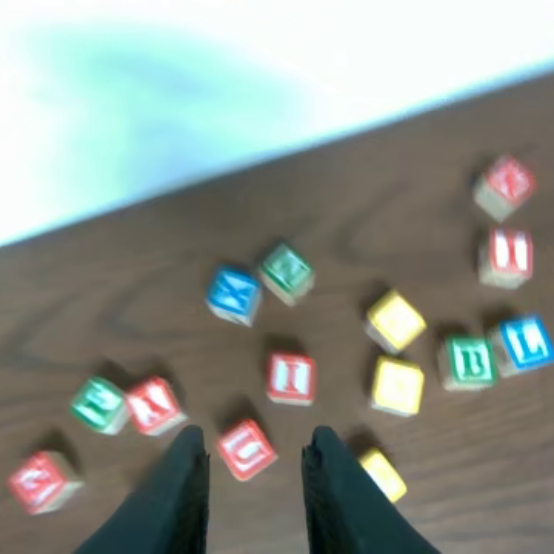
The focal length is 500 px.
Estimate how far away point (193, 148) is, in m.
0.411
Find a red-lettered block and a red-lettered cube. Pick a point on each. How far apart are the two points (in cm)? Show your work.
Red-lettered block: at (290, 368), depth ≈ 36.1 cm
Red-lettered cube: at (245, 448), depth ≈ 34.4 cm
Offset in the image plane ≈ 6.1 cm
Depth offset = 36.1 - 34.4 = 1.7 cm
Straight-line distance = √(offset in the image plane² + depth offset²) = √(6.1² + 1.7²) = 6.3 cm
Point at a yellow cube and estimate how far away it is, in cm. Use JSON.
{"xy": [379, 460], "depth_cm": 33.5}
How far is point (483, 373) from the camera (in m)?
0.350
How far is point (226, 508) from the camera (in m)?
0.359
